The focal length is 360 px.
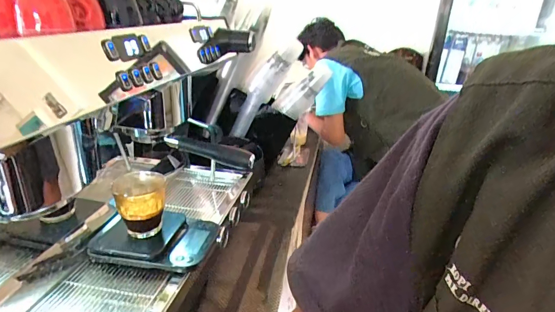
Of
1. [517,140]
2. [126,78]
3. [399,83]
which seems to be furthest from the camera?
[399,83]

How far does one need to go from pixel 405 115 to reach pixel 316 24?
58.6 cm

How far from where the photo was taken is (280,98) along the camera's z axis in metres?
1.120

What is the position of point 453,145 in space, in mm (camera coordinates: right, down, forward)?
(115, -7, 231)

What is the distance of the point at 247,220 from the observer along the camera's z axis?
3.082 feet

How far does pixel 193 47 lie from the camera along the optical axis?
0.661m

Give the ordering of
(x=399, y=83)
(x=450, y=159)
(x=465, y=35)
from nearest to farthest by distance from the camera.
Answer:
(x=450, y=159) < (x=399, y=83) < (x=465, y=35)

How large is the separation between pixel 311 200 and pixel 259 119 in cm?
69.0

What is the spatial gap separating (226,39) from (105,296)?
0.515 m

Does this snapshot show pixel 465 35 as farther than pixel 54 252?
Yes

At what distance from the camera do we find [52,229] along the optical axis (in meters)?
0.616

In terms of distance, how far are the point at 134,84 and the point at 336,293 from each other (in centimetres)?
33.2

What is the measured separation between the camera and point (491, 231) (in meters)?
0.207

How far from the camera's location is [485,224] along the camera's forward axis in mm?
211

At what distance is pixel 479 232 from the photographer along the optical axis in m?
0.214

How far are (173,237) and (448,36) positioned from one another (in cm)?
156.8

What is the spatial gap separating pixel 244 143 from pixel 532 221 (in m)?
1.003

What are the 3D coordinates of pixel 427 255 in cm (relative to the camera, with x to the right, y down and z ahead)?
(10.7, 7.1, 25.4)

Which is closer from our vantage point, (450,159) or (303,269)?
(450,159)

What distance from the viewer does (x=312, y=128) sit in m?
1.458

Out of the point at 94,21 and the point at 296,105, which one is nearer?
the point at 94,21

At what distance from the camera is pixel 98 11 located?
0.528m

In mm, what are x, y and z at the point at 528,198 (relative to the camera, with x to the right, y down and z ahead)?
(135, 23, 192)
